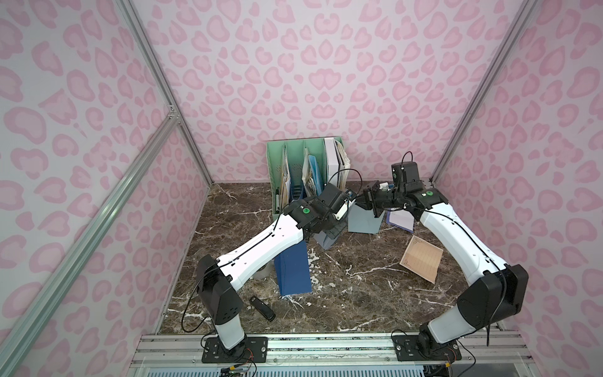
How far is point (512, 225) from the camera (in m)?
0.807
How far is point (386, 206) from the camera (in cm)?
68.5
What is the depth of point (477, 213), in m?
0.973
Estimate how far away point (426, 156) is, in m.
1.167
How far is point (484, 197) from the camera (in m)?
0.934
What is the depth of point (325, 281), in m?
0.897
